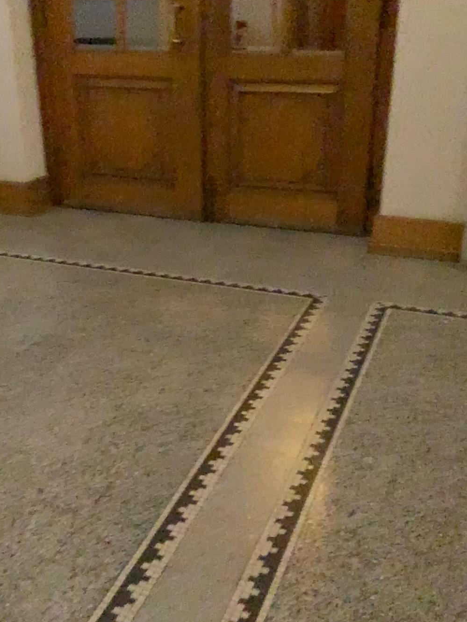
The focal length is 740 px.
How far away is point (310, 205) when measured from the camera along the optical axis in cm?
459

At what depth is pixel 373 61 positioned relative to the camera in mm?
4150

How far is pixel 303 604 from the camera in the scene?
1.87 meters

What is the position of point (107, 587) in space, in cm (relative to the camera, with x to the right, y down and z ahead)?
(-32, 71, 190)

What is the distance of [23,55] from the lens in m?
4.75

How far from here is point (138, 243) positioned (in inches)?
174

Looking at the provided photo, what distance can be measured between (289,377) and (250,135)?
2.09 m

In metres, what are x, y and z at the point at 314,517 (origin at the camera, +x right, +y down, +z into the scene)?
(0.23, 0.60, 2.18)

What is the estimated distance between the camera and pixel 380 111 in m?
4.24

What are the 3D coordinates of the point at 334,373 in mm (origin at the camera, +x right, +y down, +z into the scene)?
(402, 249, 2969)

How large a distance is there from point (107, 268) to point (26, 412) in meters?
1.50

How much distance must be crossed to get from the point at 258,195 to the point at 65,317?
1728 mm

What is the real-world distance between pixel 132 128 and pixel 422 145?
1.88m

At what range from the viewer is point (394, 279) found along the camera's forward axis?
3.92 metres

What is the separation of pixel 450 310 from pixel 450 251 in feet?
2.05

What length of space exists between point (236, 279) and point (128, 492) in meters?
1.82

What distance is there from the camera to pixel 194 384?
2.88 m

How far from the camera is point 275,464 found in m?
2.41
